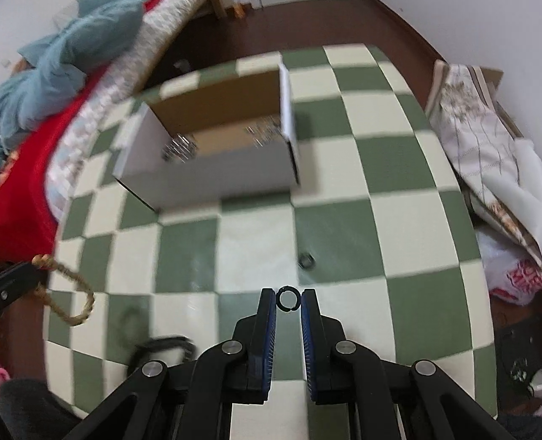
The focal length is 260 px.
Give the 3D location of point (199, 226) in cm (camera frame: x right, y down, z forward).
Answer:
(-7.5, 0.6, 26.6)

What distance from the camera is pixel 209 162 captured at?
0.220 meters

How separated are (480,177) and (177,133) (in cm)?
63.5

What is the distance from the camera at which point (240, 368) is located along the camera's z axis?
0.220 feet

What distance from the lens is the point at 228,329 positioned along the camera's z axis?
214 millimetres

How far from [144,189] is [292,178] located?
15.5 cm

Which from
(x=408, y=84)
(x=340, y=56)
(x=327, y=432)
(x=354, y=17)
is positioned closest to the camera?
(x=327, y=432)

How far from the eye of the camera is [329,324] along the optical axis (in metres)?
0.084

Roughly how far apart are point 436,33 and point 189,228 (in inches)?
54.57

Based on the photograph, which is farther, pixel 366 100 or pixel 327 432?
pixel 366 100

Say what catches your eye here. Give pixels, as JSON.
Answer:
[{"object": "small black ring", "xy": [288, 298]}]

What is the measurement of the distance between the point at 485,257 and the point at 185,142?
68.5 cm

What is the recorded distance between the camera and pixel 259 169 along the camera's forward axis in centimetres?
23.2

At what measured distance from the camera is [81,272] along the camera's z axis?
28.1 centimetres

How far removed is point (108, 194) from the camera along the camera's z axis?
1.079ft

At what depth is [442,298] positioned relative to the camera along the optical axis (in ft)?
0.597

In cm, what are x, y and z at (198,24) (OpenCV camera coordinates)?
(-67.0, -173.8, 175.6)

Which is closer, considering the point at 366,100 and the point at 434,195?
the point at 434,195
